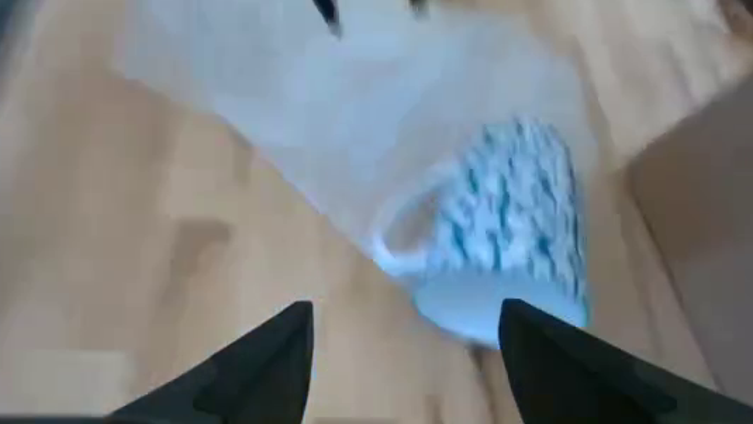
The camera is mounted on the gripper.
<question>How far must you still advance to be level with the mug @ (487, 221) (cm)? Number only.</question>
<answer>10.8</answer>
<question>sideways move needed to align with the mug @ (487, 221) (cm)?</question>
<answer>right 4.2</answer>
